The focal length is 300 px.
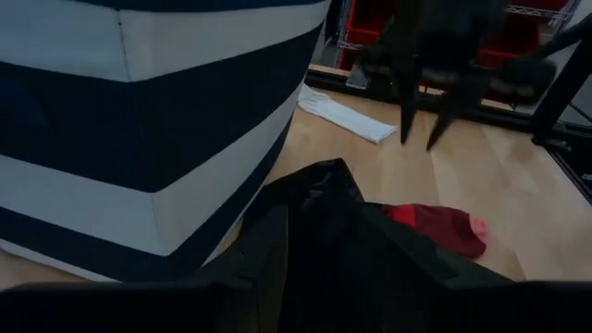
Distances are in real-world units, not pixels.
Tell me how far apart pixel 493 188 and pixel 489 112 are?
30.9cm

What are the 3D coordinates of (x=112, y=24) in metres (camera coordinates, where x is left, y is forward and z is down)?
(0.065, 0.104, -0.051)

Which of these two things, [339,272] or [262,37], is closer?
[262,37]

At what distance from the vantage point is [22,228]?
23.8 centimetres

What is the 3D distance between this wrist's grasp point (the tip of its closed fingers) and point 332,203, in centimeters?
28.2

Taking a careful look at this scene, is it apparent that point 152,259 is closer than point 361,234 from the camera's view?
No

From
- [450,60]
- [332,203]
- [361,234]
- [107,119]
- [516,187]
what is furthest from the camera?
[516,187]

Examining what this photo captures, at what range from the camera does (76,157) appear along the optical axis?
15.4 centimetres

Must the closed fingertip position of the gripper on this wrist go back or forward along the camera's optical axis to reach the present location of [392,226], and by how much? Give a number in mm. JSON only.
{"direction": "back", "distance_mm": 22}

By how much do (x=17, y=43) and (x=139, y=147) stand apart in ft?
0.182

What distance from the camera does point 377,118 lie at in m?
0.642

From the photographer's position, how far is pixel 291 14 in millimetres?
207

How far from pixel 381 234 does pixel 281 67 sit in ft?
0.623

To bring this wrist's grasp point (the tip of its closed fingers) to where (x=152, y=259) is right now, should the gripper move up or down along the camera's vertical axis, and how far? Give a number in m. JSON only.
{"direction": "down", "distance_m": 0.044}

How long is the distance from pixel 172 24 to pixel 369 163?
1.367 ft

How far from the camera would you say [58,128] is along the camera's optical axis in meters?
0.140

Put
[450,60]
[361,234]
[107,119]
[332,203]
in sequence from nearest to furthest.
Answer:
1. [361,234]
2. [107,119]
3. [450,60]
4. [332,203]

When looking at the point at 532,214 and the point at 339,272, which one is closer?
the point at 339,272

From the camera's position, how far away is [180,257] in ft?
0.727

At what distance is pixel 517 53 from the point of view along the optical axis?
5.690 feet

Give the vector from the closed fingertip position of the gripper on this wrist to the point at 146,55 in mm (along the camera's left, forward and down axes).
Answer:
(70, 8, -64)

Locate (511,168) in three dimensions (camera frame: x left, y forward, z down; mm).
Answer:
(-386, 536, 0)

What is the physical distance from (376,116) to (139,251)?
0.556 meters

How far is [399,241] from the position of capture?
0.249ft

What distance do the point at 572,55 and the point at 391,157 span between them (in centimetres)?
43.2

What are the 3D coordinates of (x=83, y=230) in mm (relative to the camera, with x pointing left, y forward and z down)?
(151, 208, 44)

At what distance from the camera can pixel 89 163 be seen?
0.507 feet
